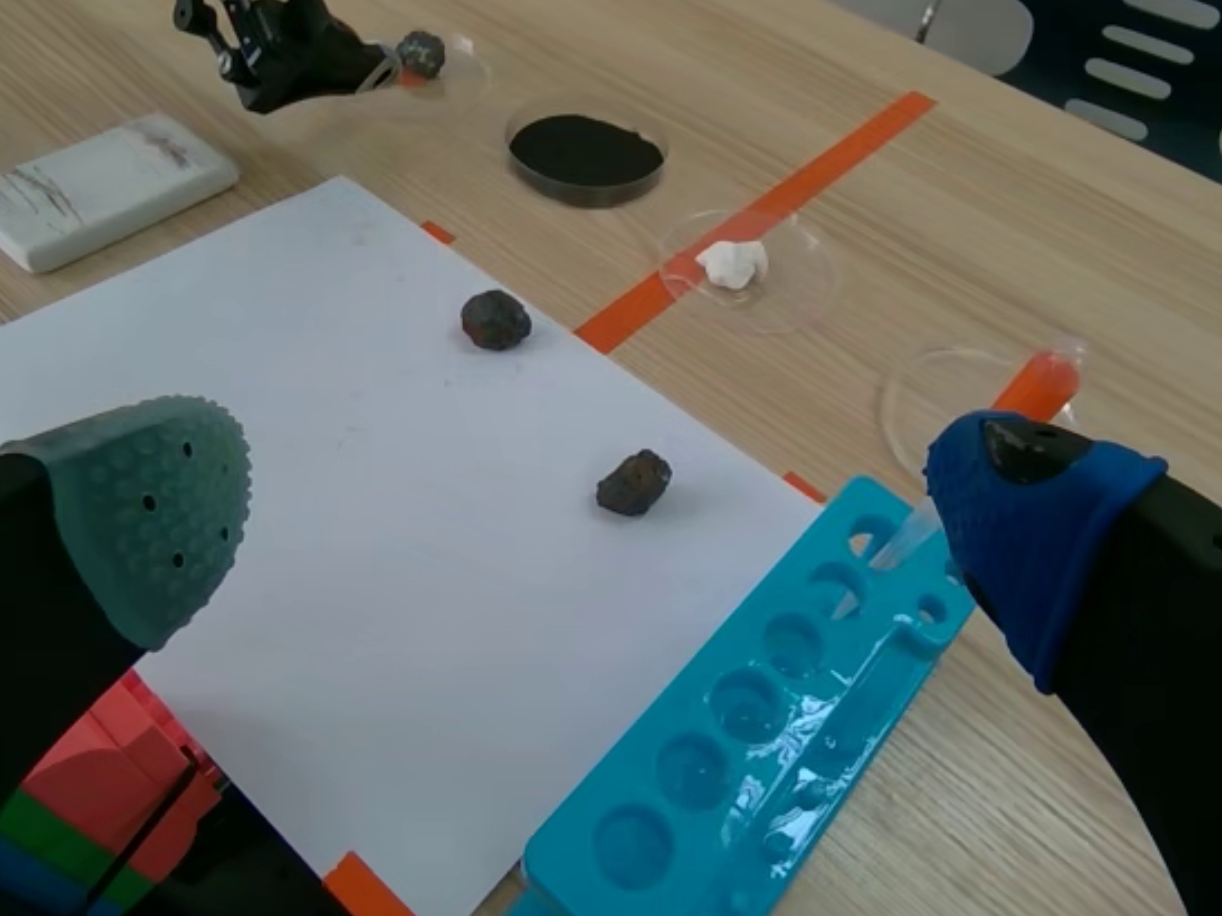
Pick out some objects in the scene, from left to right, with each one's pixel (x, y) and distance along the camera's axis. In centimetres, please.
1. clear petri dish: [394, 128]; 48.2 cm
2. dark rock: [423, 54]; 49.6 cm
3. dark rock: [492, 320]; 37.6 cm
4. black powder dish: [577, 153]; 47.9 cm
5. dark rock: [642, 479]; 33.0 cm
6. white powder chunk: [727, 264]; 42.3 cm
7. clear petri dish: [798, 287]; 43.7 cm
8. clear petri dish: [923, 396]; 39.9 cm

